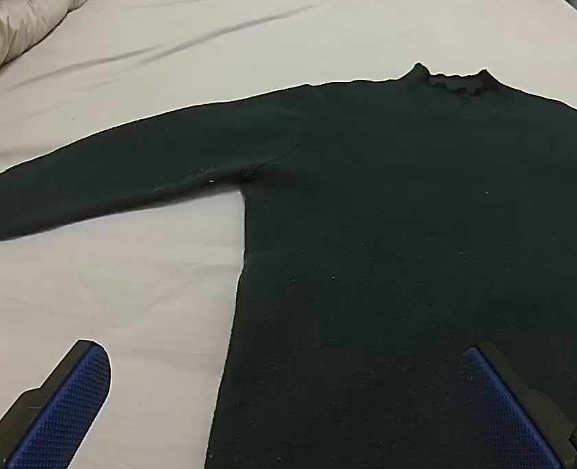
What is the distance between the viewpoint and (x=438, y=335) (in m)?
0.265

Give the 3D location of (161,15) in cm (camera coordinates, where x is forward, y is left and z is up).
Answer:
(70.7, 24.1, 41.3)

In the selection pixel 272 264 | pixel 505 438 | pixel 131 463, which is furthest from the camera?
pixel 272 264

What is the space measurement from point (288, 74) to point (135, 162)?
24.2cm

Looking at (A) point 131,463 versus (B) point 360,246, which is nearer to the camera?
(A) point 131,463

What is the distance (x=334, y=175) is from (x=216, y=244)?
0.122 m

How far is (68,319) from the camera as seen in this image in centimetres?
28.6

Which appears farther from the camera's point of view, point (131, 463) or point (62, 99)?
point (62, 99)

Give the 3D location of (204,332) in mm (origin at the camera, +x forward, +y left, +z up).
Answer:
(281, 57, -66)

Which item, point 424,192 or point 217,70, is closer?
point 424,192

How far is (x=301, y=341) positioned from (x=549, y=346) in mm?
177

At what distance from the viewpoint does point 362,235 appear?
326 mm

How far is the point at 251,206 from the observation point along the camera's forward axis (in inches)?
13.83

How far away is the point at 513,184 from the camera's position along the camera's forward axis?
1.196 ft

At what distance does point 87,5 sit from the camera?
31.53 inches

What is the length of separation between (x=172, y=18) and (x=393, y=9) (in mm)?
412

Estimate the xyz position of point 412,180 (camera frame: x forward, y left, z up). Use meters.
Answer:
(0.370, -0.111, 0.048)

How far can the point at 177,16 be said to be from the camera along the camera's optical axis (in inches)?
27.39

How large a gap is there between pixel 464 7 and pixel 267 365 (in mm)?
846

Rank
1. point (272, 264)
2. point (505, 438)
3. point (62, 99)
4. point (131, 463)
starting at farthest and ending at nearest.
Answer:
point (62, 99)
point (272, 264)
point (131, 463)
point (505, 438)

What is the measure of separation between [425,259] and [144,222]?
0.231 metres

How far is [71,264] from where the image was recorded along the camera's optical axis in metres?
0.320

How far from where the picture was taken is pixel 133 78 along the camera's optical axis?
536mm
